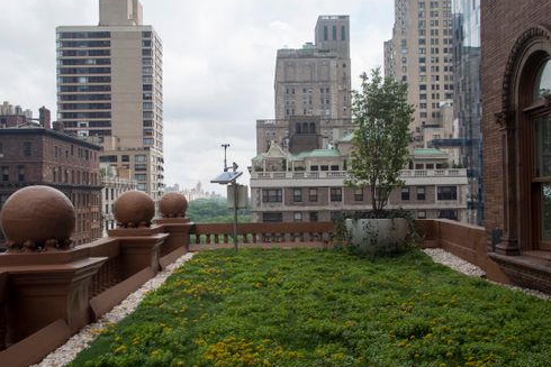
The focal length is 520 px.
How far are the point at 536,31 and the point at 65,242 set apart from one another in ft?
25.1

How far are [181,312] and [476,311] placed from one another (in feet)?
13.1

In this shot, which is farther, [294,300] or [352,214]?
[352,214]

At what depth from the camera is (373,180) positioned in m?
14.4

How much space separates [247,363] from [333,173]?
48804mm

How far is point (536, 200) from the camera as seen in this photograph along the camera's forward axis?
9053mm

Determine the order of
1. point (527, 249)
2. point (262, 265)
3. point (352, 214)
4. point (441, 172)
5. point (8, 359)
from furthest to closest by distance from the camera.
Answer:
1. point (441, 172)
2. point (352, 214)
3. point (262, 265)
4. point (527, 249)
5. point (8, 359)

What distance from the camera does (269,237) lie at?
16.8 meters

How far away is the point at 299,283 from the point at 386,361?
14.6ft

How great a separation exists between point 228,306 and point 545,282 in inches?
190

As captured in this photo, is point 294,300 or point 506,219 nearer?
point 294,300

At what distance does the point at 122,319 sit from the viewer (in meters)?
7.16

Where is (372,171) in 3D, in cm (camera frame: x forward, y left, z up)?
(1443, -271, 34)

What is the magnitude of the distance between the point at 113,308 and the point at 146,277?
253cm

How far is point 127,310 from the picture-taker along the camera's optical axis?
7.88m

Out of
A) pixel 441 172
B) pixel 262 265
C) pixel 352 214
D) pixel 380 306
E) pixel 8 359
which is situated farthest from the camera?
pixel 441 172

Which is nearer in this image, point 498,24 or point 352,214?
point 498,24

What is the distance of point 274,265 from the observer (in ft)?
38.9

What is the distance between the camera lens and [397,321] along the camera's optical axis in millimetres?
6194

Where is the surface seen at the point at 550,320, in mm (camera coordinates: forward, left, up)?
(5980, -3178, -1587)

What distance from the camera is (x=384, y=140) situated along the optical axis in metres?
14.2

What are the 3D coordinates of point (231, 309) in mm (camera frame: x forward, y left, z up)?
(7230, 624, -1770)

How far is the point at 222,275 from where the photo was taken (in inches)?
422
